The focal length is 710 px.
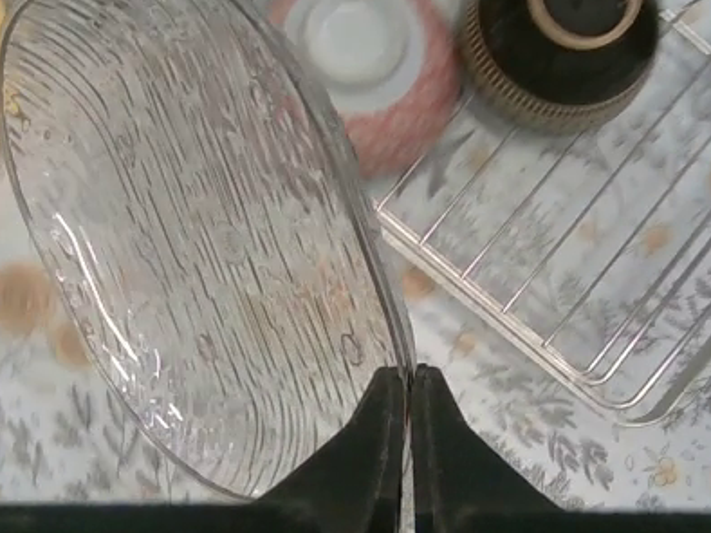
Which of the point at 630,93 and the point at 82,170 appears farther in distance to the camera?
the point at 630,93

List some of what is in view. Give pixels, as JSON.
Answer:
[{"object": "clear glass plate", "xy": [192, 192]}]

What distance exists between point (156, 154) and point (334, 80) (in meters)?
0.163

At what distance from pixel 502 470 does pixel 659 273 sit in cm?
36.4

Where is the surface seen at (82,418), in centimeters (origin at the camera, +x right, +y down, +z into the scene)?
(-15.5, 8.7, 41.5)

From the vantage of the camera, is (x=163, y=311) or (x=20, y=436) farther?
(x=20, y=436)

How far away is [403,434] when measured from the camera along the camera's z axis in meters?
0.105

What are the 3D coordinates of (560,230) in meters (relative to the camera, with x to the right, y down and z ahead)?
(0.122, -0.022, 0.416)

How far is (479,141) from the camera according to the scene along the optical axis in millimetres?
420

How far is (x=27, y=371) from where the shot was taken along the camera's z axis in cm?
41.7

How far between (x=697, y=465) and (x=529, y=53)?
0.856 ft

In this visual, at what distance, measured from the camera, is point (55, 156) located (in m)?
0.202

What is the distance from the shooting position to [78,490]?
0.412 m

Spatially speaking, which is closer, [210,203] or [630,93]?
[210,203]

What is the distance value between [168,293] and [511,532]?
0.180m

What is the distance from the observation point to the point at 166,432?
0.678 feet

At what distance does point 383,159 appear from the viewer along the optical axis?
1.218 ft

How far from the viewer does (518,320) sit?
0.413 m
